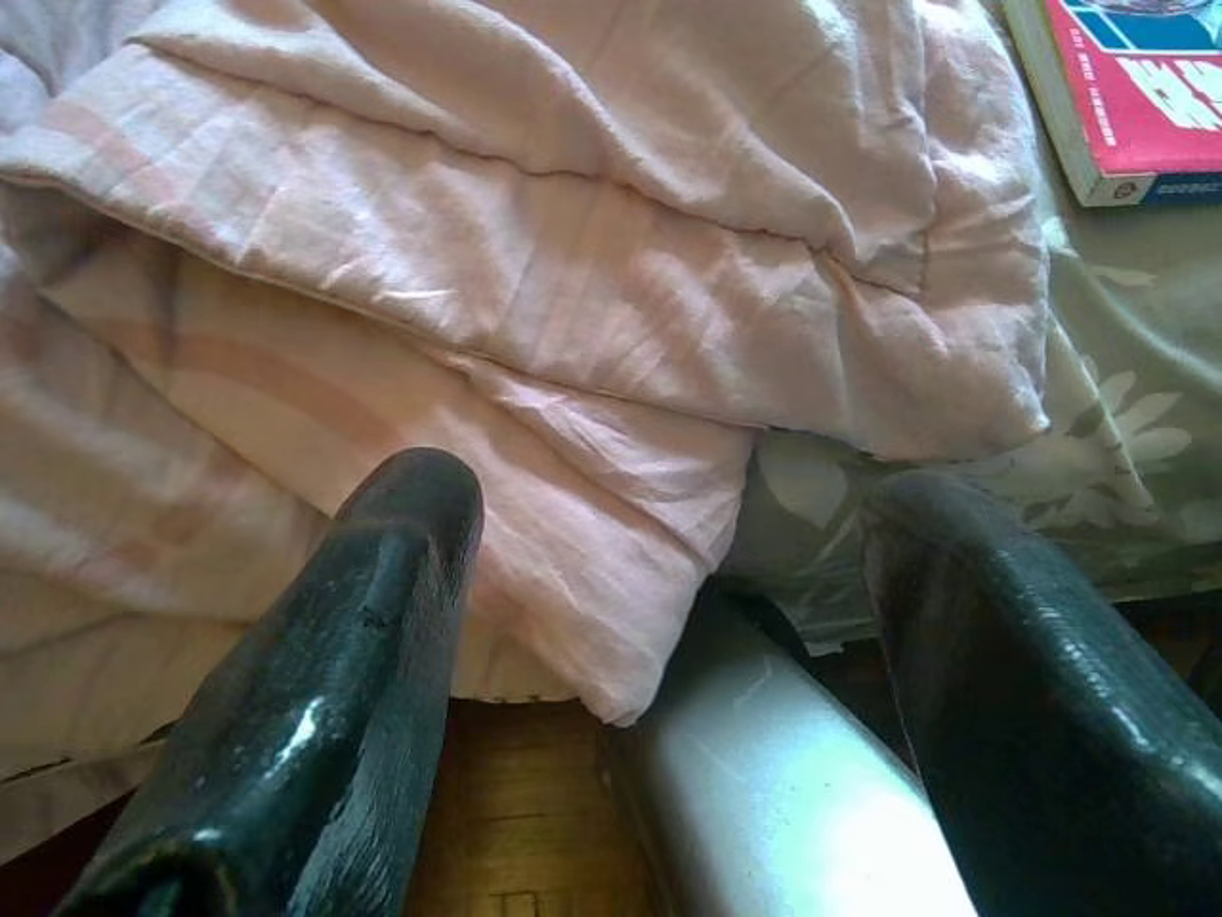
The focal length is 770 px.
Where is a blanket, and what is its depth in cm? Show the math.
Pixel: (575, 247)
Edges: (126, 362), (1041, 362)
Span in pixels = 1041 - 126 = 915 px
Physical span ≈ 24.9 cm
Distance from the camera = focal length · physical span / span in pixels = 770 · 24.9 / 915 = 21.0 cm
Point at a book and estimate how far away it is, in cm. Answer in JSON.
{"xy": [1121, 71], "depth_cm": 24.8}
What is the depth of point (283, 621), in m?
0.06
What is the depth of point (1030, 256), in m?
0.21
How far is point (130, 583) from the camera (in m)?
0.21
